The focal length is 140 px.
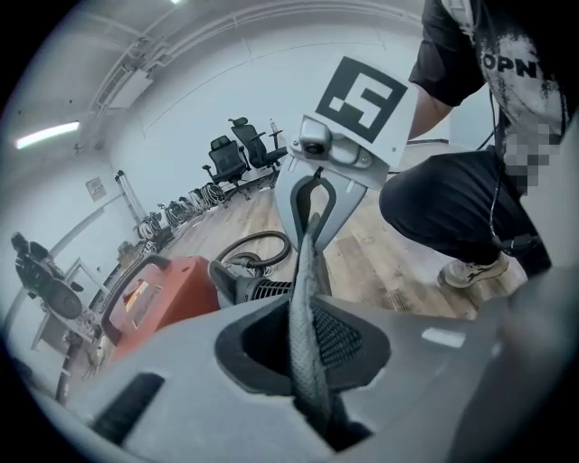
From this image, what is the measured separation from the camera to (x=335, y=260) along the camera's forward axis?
61.2cm

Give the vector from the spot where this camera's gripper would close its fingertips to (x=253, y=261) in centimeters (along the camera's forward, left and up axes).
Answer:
(58.1, 22.3, -12.1)

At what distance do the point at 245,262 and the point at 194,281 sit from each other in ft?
1.957

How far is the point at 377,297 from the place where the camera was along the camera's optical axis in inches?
16.29

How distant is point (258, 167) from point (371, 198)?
5.646 ft

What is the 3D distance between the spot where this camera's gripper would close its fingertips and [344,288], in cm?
46.2

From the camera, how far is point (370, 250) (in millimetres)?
588

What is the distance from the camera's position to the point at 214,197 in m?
2.261

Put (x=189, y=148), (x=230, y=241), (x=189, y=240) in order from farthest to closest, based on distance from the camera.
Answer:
(x=189, y=148)
(x=189, y=240)
(x=230, y=241)

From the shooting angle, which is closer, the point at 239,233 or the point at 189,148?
the point at 239,233

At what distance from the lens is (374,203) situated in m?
0.877

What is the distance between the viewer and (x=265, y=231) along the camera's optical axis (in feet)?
3.055

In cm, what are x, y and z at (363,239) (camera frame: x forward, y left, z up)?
(65.9, -35.2, -5.4)

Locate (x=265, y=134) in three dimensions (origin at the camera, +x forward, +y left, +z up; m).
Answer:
(2.045, 0.501, 1.628)

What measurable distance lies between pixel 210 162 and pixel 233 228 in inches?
73.40

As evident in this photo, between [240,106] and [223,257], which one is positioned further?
[240,106]

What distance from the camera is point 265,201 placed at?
157.0 cm

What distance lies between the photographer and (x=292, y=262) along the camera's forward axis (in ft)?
2.245

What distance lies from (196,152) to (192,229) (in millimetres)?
1535

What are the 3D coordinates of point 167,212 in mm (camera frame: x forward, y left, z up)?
(2119, 2510, 314)

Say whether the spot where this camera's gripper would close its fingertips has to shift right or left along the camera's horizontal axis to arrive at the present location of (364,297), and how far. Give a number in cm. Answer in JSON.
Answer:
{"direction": "right", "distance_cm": 24.3}

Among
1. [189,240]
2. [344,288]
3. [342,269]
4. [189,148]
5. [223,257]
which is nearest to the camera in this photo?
[344,288]

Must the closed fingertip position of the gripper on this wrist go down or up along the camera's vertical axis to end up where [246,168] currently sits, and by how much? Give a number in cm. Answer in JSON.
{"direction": "up", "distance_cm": 98.0}

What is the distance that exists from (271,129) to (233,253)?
218.0 cm

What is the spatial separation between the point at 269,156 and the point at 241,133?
0.561 meters

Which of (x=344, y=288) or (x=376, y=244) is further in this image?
(x=376, y=244)

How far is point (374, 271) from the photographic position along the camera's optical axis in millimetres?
501
